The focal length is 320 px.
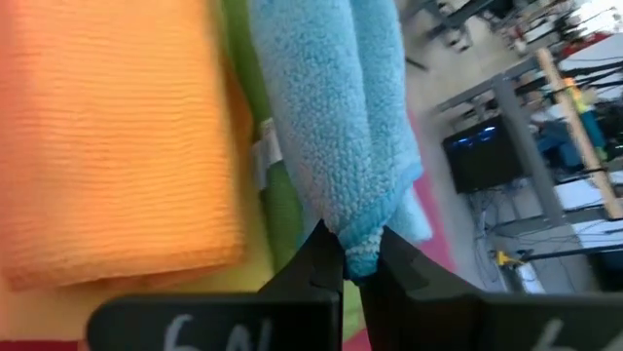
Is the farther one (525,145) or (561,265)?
(561,265)

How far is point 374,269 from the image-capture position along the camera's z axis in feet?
0.24

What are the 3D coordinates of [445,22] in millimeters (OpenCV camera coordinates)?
(1281, -1473, 3011)

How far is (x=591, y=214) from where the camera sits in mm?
2274

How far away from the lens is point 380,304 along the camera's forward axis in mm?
67

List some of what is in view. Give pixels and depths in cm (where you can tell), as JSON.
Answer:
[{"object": "green towel", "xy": [287, 210], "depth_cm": 12.2}, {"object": "flat orange towel", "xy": [107, 136]}]

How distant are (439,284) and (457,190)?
267.9 cm

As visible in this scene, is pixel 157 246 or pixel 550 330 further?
pixel 157 246

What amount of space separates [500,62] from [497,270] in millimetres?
2697

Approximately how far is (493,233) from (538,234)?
22.14 inches

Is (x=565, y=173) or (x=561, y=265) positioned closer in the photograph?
(x=565, y=173)

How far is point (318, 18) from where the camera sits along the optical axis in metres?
0.09

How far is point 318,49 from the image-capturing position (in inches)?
3.50

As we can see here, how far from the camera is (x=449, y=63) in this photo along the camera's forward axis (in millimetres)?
3077

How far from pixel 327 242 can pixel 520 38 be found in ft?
14.46

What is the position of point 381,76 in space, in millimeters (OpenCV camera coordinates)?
(21, -30, 96)

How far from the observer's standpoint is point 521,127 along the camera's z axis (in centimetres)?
239.8

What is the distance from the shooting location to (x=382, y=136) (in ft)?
0.30
